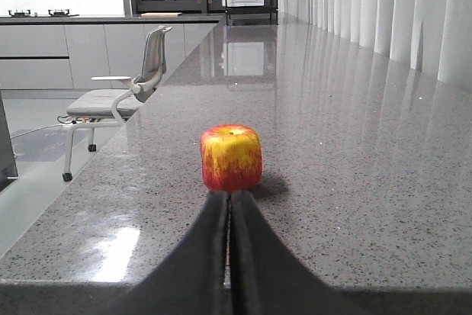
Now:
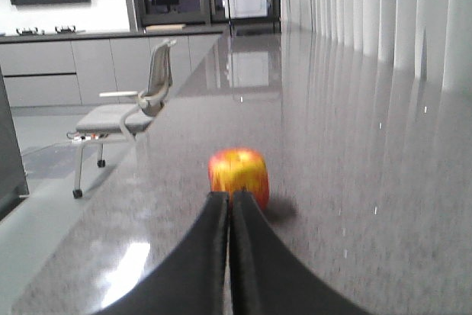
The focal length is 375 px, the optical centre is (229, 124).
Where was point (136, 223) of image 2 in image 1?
[125, 195]
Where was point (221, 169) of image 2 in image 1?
[213, 143]
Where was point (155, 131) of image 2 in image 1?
[147, 111]
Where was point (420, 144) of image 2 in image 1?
[415, 130]
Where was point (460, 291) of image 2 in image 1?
[454, 267]
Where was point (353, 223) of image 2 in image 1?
[346, 200]
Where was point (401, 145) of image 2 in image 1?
[396, 130]
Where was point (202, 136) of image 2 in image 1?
[195, 116]
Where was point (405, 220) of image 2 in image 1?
[398, 200]
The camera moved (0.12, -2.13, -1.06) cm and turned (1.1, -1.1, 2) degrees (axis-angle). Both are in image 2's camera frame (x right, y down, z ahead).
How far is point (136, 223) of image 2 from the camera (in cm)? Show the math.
Match in image 1: (125, 195)
Lens distortion: small
Corrected for the turn = (125, 195) rotated by (-1.1, 1.1, -2) degrees = (135, 206)
Parallax in y = 206 − 223 = -17 px
Pixels from centre = 206 − 124 = 82 px
Depth = (focal length × move down − pixels from centre × move ahead) ÷ parallax = (375 × (-2.13) − 82 × (-1.06)) ÷ (-17) = (-798.75 − (-86.92)) ÷ (-17) = -711.83 ÷ (-17) = 41.9 cm
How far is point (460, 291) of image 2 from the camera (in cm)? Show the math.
Match in image 1: (454, 267)
Lens distortion: small
Corrected for the turn = (454, 267) rotated by (-1.1, 1.1, -2) degrees = (471, 269)
Parallax in y = 269 − 291 = -22 px
Pixels from centre = 269 − 124 = 145 px
Depth = (focal length × move down − pixels from centre × move ahead) ÷ parallax = (375 × (-2.13) − 145 × (-1.06)) ÷ (-22) = (-798.75 − (-153.7)) ÷ (-22) = -645.05 ÷ (-22) = 29.3 cm
